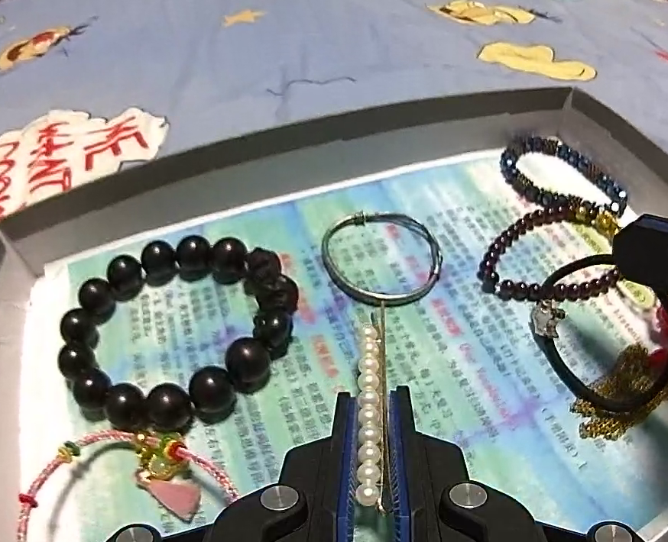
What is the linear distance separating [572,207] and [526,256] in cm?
4.0

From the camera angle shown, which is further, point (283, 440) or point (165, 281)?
point (165, 281)

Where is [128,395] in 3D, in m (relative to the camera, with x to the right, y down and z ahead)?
(-0.064, 0.038, 0.132)

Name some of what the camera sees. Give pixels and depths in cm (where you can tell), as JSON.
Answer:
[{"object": "black hair tie", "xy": [608, 337]}, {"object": "pearl hair clip", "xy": [369, 398], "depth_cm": 12.6}]

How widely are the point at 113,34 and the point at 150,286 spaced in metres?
0.370

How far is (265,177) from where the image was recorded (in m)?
0.198

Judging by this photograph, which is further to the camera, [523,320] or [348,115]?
[348,115]

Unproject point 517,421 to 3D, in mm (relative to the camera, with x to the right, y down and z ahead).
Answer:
(57, 47, 135)

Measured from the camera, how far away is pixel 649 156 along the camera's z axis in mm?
185

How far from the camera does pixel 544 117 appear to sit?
0.225 metres

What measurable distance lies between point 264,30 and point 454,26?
17.1 centimetres

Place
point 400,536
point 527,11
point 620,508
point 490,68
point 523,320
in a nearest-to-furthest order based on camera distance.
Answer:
point 400,536, point 620,508, point 523,320, point 490,68, point 527,11

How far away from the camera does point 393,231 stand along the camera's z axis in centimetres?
19.2

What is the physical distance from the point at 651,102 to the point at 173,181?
0.344 meters

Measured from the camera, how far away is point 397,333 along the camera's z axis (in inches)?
6.27

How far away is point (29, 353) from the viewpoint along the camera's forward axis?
0.155 metres

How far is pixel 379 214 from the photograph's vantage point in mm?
196

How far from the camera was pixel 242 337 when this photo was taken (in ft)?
0.520
